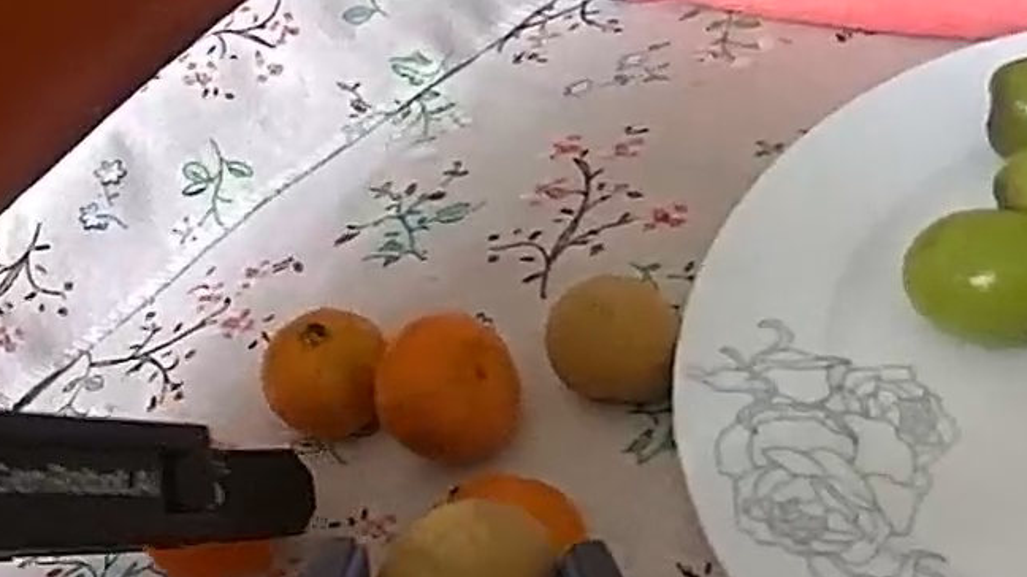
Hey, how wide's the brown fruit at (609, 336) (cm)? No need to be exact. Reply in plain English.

To fit around the brown fruit at (609, 336), the fingers should spread 3 cm.

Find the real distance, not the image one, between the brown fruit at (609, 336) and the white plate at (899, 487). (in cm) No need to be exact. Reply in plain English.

The vector from the brown fruit at (609, 336) to the white plate at (899, 487) has a length of 7 cm.

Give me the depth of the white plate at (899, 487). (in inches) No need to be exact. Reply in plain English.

The white plate at (899, 487) sits 8 in from the camera.

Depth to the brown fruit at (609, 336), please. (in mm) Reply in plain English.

The distance between the lens and the brown fruit at (609, 336) is 250 mm.

